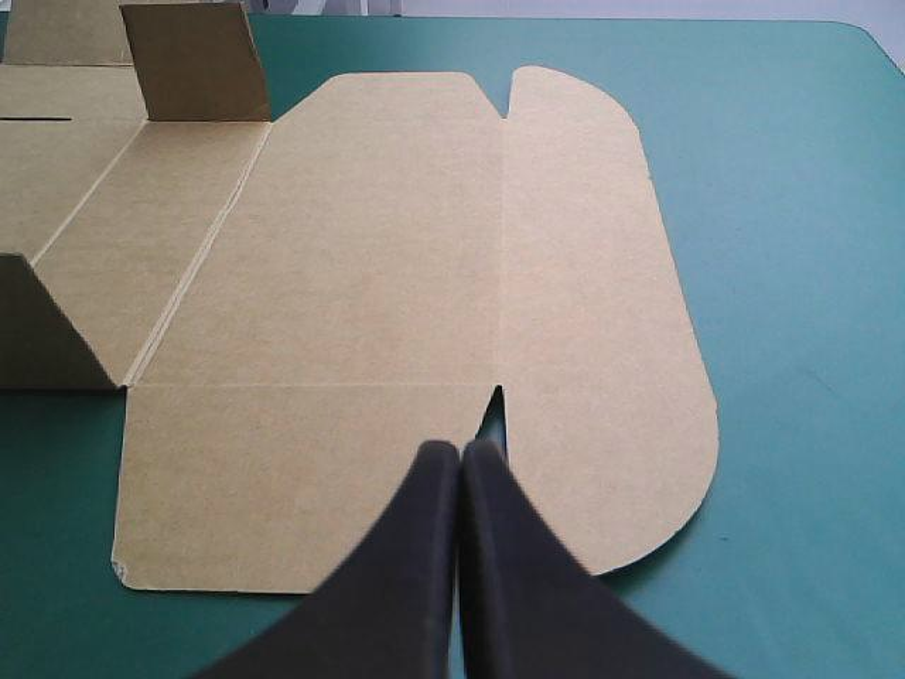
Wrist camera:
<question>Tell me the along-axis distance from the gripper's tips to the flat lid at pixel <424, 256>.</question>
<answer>about 11.9 in</answer>
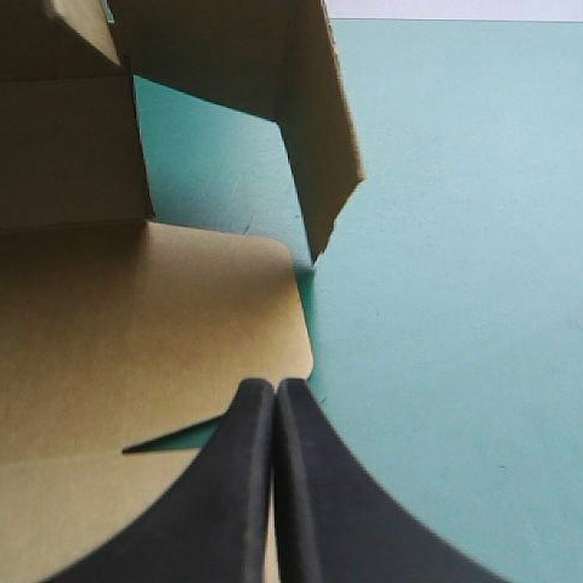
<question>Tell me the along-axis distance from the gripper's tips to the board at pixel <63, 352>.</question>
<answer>about 7.2 in</answer>
